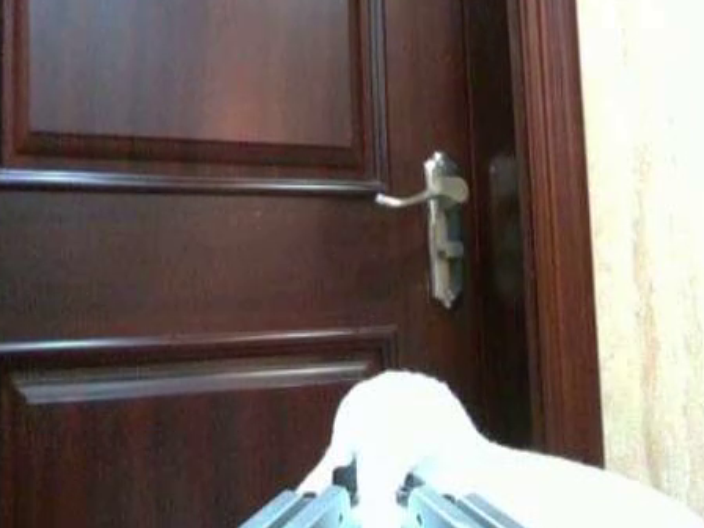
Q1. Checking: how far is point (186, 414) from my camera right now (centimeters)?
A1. 58 centimetres

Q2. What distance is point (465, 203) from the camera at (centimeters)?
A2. 68 centimetres

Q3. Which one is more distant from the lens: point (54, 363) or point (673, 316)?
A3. point (673, 316)

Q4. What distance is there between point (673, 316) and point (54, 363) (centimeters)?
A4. 73 centimetres

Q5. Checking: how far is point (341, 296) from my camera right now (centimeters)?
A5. 64 centimetres

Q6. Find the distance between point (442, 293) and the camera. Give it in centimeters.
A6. 66 centimetres

